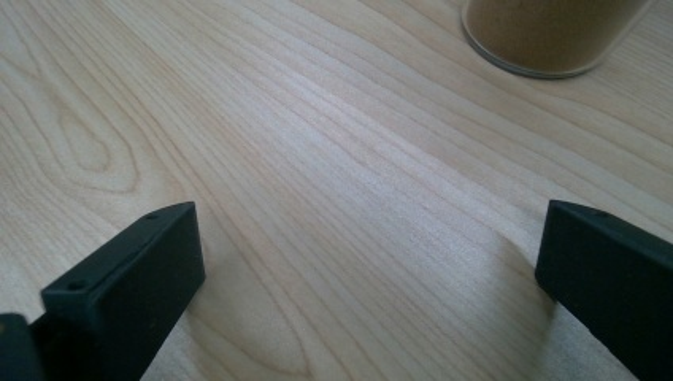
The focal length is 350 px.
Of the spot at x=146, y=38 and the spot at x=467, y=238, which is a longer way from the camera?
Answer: I'd go with the spot at x=146, y=38.
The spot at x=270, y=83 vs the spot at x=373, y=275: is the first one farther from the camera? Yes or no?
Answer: yes
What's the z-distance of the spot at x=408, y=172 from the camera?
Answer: The camera is 11.8 centimetres from the spot at x=408, y=172.
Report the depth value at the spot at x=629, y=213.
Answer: It's 11.3 centimetres away.
